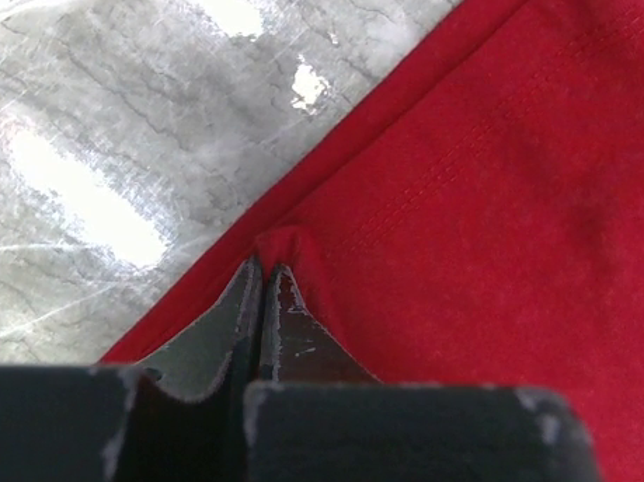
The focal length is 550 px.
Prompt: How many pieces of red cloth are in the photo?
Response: There is one piece of red cloth.

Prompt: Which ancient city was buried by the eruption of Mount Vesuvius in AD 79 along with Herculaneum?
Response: Pompeii

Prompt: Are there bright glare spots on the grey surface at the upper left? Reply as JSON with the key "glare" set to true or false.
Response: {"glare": true}

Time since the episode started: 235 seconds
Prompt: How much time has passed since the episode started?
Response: 235 seconds

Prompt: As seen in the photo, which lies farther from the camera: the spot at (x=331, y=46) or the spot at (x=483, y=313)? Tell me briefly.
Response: It would be the spot at (x=483, y=313).

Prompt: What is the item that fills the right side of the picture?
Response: Red fabric, possibly a garment

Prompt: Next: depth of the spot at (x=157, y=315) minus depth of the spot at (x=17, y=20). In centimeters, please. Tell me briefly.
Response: I'd say 2.7 centimeters.

